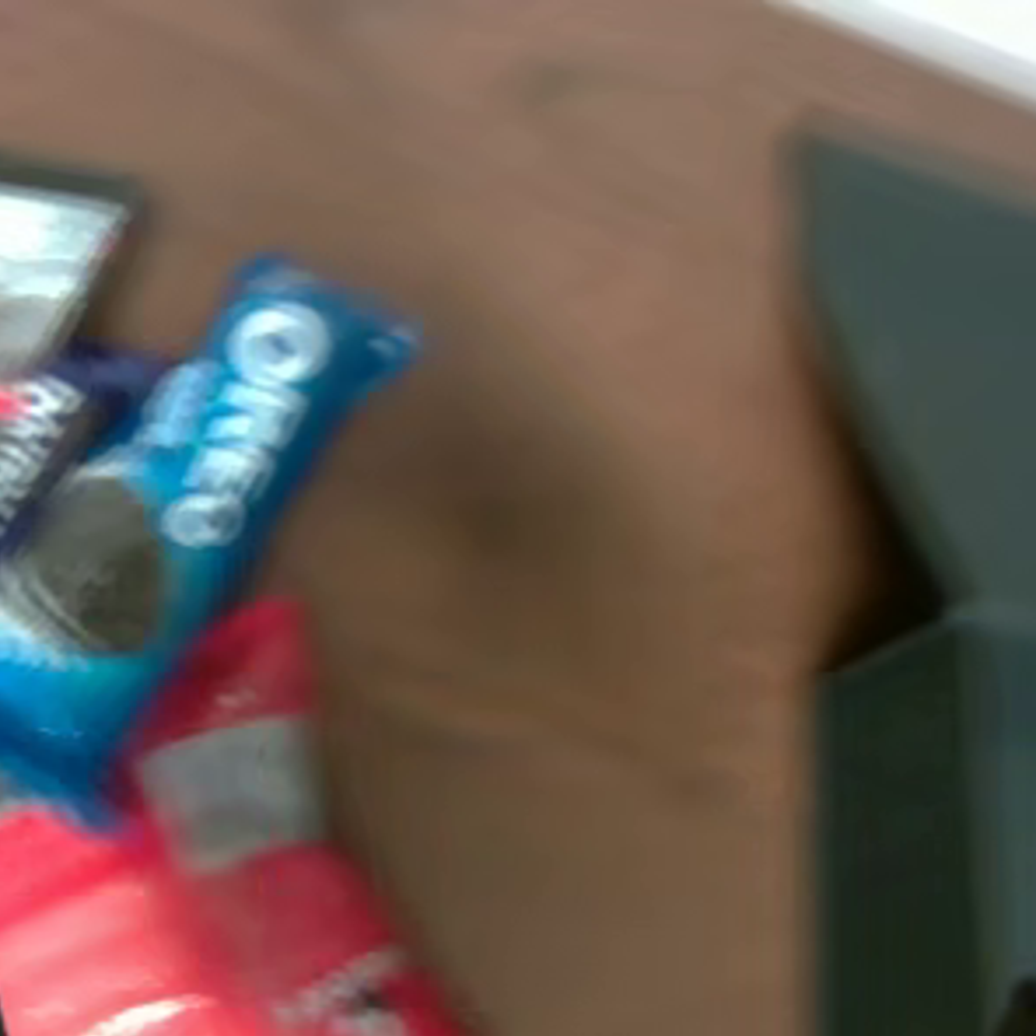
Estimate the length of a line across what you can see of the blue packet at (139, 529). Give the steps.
Physical size ≈ 4.5 cm
Endpoints: (68, 480), (233, 593)
Size in pixels = √((233 − 68)² + (593 − 480)²) = 200 px
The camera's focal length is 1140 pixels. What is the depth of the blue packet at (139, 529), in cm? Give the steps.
Depth = focal length × physical size / size in pixels = 1140 × 4.5 / 200 = 25.6 cm
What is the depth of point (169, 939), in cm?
24.5
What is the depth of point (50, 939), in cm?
24.4
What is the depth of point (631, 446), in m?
0.38
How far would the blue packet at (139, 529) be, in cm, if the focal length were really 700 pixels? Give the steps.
Depth = focal length × physical size / size in pixels = 700 × 4.5 / 200 = 15.8 cm
